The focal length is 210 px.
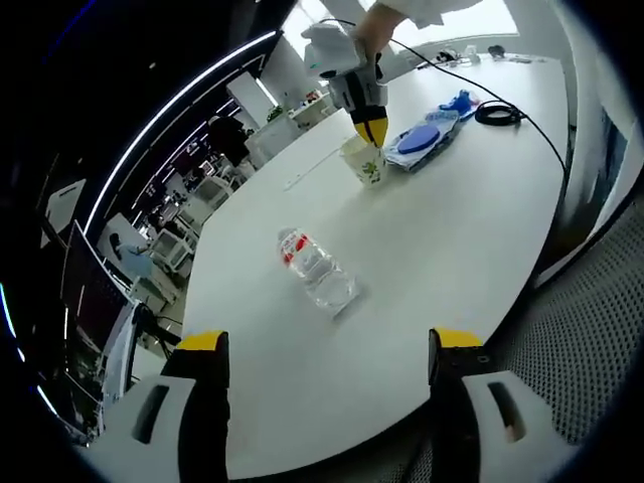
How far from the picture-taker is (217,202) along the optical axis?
8.782 ft

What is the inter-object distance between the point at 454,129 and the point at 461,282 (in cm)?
34.6

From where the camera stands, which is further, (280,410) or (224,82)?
(224,82)

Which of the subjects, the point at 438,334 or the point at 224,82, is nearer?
the point at 438,334

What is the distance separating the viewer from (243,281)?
393 mm

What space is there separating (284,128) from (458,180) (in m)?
1.681

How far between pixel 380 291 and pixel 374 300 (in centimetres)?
1.2

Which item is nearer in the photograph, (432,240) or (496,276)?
(496,276)

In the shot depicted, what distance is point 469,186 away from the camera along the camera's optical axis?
0.236 m

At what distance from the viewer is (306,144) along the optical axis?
0.851 metres

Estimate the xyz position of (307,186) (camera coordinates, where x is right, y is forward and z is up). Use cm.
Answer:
(-5.3, 51.9, 13.1)

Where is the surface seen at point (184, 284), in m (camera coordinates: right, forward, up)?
(-2.488, 2.999, -0.780)

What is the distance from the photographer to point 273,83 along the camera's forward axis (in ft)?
16.092

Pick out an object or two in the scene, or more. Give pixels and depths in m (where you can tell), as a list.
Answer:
- white table (463, 231): 0.204 m
- coiled black cable (498, 113)
- clear water bottle (317, 270)
- grey mesh chair (604, 332)
- paper cup (364, 163): 0.315 m
- clear wrapper (428, 137)

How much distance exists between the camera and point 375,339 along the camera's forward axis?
7.35 inches

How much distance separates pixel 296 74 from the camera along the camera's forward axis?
406.0 centimetres

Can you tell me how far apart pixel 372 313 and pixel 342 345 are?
0.046m

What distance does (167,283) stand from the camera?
276.7cm
